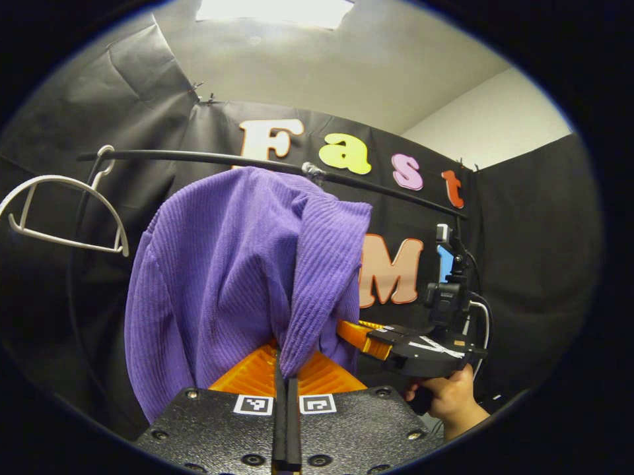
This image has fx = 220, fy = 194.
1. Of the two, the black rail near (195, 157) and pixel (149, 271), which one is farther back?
The black rail near (195, 157)
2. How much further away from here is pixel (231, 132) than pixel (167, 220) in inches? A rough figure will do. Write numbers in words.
Twenty-three inches
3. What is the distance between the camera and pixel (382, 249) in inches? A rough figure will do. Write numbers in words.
Twenty-seven inches
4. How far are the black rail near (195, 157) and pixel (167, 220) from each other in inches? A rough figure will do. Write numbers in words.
Eight inches
